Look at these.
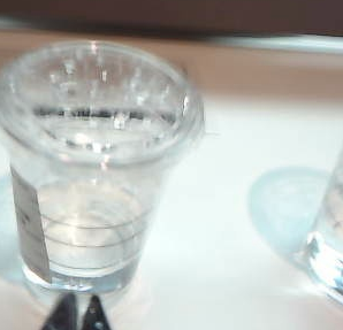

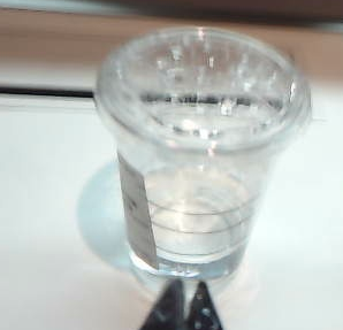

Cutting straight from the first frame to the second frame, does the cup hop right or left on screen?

right

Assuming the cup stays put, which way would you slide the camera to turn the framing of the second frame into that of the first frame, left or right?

right

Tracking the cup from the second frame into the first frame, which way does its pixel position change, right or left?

left

